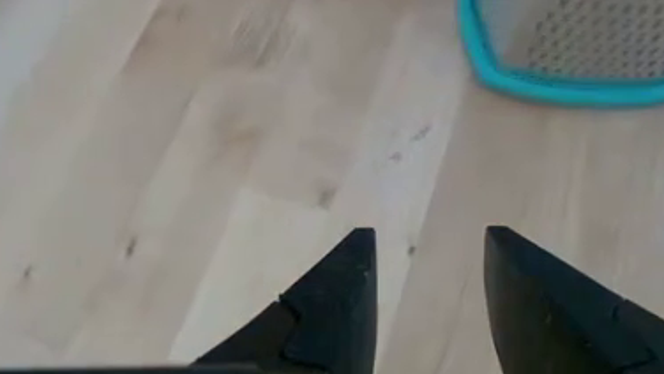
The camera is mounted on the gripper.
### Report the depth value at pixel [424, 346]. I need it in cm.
Around 26.3 centimeters.

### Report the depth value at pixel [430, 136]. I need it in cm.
Around 29.7 centimeters.

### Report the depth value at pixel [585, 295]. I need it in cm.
Around 7.5 centimeters.

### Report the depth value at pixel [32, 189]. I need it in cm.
Around 30.6 centimeters.

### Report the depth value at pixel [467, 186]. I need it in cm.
Around 28.6 centimeters.

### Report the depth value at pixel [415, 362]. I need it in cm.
Around 26.2 centimeters.

